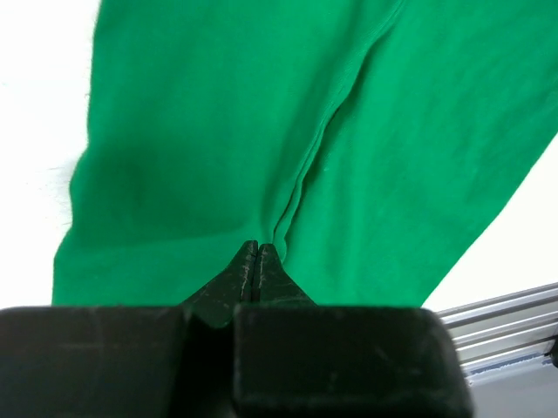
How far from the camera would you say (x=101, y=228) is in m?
0.162

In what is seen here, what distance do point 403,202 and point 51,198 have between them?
0.175 meters

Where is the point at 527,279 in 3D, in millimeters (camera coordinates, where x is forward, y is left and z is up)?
(261, -196, -52)

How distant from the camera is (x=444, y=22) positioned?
0.143 metres

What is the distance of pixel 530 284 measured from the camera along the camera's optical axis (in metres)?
0.265

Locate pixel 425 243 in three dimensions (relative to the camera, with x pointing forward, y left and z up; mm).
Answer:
(211, -94, -19)

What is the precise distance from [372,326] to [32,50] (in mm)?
145

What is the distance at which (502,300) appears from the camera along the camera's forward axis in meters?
0.270

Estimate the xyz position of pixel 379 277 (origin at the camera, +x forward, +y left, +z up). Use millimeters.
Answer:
(218, -68, -41)

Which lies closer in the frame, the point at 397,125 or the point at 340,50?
the point at 340,50

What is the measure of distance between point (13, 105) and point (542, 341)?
441mm

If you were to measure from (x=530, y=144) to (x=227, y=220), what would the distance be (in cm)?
16.8

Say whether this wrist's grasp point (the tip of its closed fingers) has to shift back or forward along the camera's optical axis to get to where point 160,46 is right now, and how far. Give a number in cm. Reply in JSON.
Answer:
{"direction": "back", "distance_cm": 2.3}

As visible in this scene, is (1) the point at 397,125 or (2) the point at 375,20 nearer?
(2) the point at 375,20

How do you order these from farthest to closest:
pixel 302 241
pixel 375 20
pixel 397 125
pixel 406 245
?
1. pixel 406 245
2. pixel 302 241
3. pixel 397 125
4. pixel 375 20

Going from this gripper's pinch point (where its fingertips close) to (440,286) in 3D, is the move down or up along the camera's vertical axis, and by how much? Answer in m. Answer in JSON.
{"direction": "down", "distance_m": 0.037}

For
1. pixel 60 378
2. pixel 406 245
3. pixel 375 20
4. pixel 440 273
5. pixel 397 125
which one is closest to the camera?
pixel 60 378

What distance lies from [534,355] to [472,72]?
0.318 meters

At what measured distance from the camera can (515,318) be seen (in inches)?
11.45

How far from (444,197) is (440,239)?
0.108ft

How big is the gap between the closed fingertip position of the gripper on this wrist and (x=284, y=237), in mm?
36

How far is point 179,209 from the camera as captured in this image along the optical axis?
0.541 feet

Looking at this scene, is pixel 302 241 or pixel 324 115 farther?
pixel 302 241

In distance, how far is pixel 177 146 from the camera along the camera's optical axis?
14.8 cm

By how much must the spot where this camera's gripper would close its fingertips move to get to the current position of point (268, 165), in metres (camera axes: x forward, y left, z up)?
(0.013, -0.003, 0.039)

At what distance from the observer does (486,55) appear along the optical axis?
0.155m

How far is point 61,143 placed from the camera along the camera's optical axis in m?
0.138
